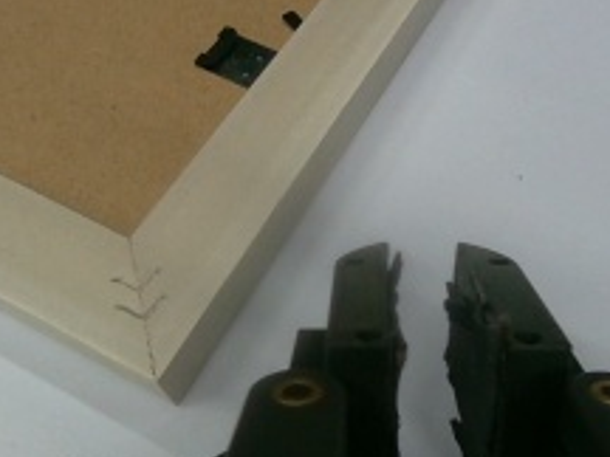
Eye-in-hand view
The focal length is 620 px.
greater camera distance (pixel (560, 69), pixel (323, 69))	pixel (560, 69)
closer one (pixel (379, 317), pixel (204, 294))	pixel (379, 317)
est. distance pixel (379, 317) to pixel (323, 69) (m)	0.092
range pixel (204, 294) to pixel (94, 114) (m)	0.059
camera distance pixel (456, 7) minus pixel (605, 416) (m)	0.132
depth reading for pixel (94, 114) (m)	0.155
